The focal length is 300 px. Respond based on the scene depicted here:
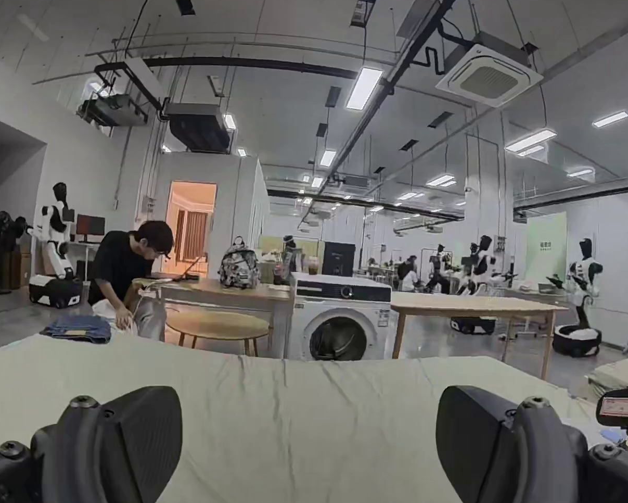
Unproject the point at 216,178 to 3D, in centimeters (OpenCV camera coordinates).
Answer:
(-221.9, -167.8, 641.6)

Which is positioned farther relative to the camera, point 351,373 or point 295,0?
point 295,0

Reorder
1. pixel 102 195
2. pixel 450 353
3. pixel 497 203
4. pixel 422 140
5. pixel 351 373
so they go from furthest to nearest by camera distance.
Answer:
pixel 422 140 > pixel 497 203 > pixel 102 195 > pixel 450 353 > pixel 351 373

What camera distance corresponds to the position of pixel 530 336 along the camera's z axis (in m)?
4.06

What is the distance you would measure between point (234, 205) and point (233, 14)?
4.09 metres

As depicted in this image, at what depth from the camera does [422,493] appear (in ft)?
1.36

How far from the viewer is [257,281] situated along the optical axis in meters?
1.91

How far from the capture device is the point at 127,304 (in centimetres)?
161.5

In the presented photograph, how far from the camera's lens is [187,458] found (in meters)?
0.45

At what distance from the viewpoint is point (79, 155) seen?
13.841ft

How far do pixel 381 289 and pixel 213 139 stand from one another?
5.33m

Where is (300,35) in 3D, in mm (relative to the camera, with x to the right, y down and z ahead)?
(-228, -4264, 4862)

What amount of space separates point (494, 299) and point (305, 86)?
667.6 cm

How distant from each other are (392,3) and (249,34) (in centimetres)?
283.3

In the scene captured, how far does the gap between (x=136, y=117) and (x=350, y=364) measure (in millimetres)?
6252

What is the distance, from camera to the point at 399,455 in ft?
1.79

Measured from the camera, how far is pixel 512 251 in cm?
622.2

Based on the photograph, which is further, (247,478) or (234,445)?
(234,445)

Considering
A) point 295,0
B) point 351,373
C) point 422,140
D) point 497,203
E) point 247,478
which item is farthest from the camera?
point 422,140

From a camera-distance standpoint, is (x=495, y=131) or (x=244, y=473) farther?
(x=495, y=131)

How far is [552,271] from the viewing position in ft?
13.00

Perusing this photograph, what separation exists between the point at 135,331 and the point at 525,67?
4406 millimetres

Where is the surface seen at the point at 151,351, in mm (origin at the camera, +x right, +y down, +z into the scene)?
(-598, 370, 950)
